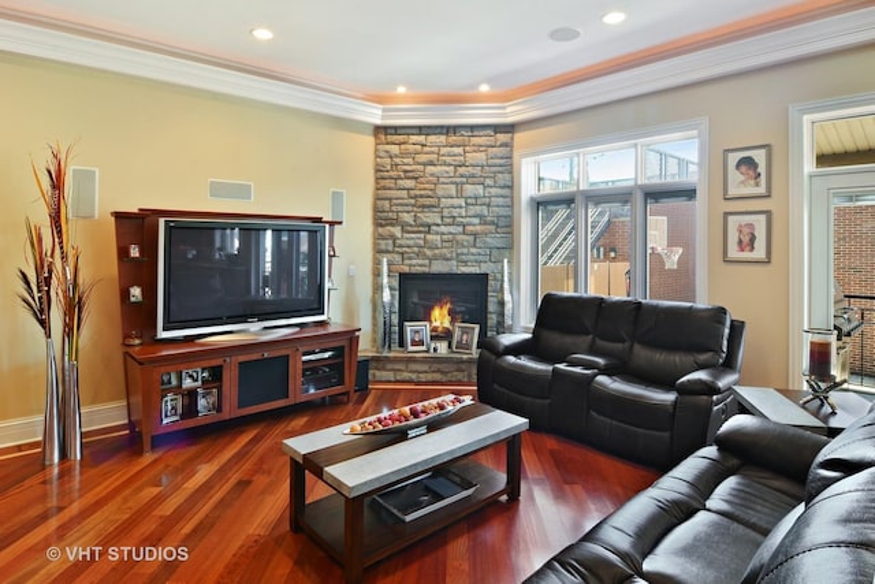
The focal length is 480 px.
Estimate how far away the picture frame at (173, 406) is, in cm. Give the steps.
Endpoints: (171, 392), (171, 423)
Physical size ≈ 21.5 cm
Apparent size = 423 − 392 = 31 px
Depth = focal length × physical size ÷ apparent size = 480 × 21.5 ÷ 31 = 332.9 cm
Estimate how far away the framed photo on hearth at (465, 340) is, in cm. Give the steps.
Endpoints: (467, 323), (463, 353)
Physical size ≈ 32.8 cm
Apparent size = √((467 − 463)² + (353 − 323)²) = 30 px
Depth = focal length × physical size ÷ apparent size = 480 × 32.8 ÷ 30 = 524.8 cm
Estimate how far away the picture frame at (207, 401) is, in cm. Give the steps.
Endpoints: (207, 388), (207, 415)
Physical size ≈ 20.5 cm
Apparent size = 415 − 388 = 27 px
Depth = focal length × physical size ÷ apparent size = 480 × 20.5 ÷ 27 = 364.4 cm
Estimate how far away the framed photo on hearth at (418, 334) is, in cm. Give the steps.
Endpoints: (416, 321), (416, 352)
Physical size ≈ 32.7 cm
Apparent size = 352 − 321 = 31 px
Depth = focal length × physical size ÷ apparent size = 480 × 32.7 ÷ 31 = 506.3 cm
